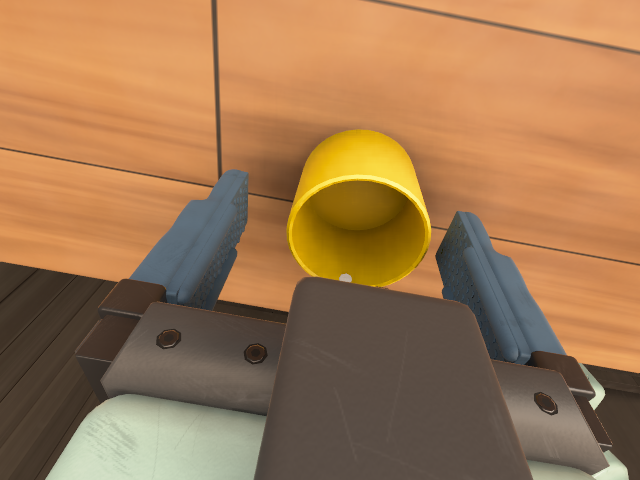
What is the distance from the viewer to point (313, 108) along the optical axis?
0.160m

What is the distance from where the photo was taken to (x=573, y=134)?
15.6cm

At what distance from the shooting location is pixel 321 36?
142 mm

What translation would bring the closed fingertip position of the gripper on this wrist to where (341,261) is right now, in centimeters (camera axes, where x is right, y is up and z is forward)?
(-0.2, -2.3, 1.7)

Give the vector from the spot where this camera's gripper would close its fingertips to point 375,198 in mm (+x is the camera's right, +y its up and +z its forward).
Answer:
(18, 12, 26)

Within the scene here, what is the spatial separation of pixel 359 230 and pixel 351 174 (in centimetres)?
7.5

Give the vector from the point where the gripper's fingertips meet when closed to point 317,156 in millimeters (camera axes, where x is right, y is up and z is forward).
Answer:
(-14, 28, -1)

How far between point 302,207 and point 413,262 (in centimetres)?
6.3

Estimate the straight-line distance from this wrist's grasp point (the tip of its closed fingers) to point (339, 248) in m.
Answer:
0.030

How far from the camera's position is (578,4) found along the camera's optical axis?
0.127m

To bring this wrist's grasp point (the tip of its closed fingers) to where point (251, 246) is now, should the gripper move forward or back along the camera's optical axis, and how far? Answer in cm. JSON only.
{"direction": "forward", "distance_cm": 6.0}

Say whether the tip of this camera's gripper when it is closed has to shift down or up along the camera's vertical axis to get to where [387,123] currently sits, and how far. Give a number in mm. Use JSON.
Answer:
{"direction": "up", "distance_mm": 45}

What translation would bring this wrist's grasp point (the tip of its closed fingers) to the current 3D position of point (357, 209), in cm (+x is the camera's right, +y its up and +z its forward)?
(0.8, 0.6, 3.2)

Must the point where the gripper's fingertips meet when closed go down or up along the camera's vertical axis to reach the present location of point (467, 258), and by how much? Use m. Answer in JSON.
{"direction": "down", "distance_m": 0.018}

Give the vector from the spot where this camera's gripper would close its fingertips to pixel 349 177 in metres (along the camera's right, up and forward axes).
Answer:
(-0.002, 0.012, -0.032)

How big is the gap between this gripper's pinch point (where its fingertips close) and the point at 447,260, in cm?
5.0

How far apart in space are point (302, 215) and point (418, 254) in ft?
0.201

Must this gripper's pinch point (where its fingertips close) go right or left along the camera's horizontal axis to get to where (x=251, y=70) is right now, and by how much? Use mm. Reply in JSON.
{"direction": "left", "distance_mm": 45}

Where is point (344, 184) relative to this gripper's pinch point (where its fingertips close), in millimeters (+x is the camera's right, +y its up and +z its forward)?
(0, 19, 23)

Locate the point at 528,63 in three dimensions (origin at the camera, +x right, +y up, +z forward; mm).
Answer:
(89, 75, 141)
